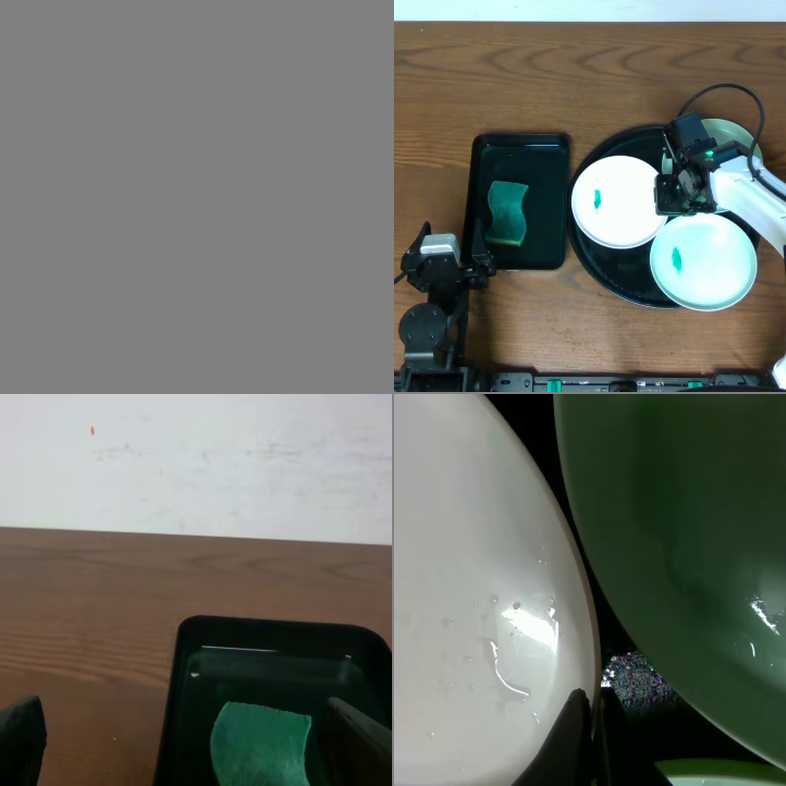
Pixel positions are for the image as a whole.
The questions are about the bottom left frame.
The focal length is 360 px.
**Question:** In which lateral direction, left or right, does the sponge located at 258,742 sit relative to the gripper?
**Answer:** right

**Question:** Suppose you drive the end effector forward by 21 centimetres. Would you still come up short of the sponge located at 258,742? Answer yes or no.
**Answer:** no

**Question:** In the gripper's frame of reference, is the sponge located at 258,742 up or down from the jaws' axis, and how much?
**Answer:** down 11.9 centimetres

